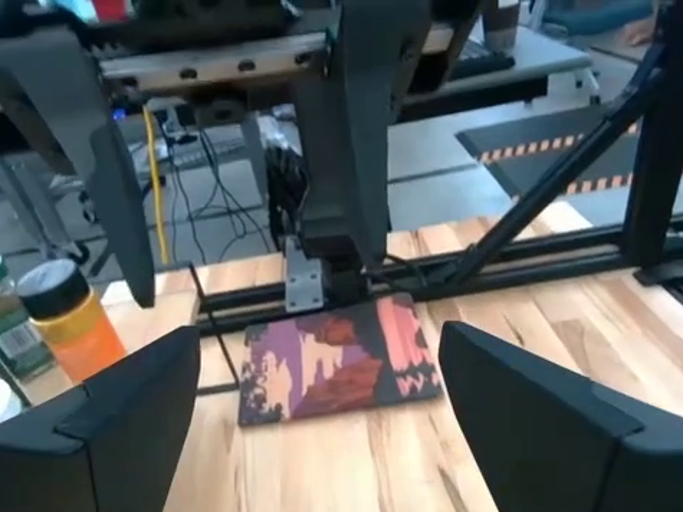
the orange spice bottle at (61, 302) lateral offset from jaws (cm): left 16.2
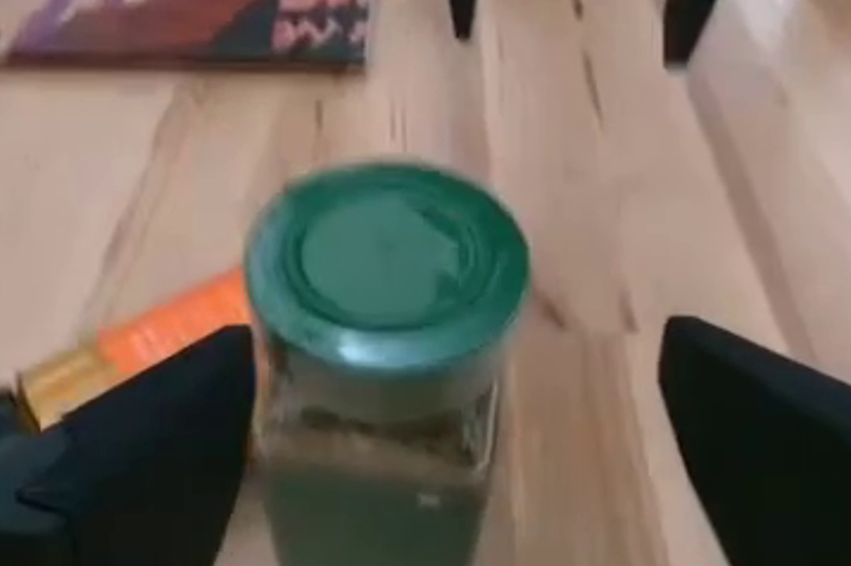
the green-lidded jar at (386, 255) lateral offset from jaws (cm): left 1.1
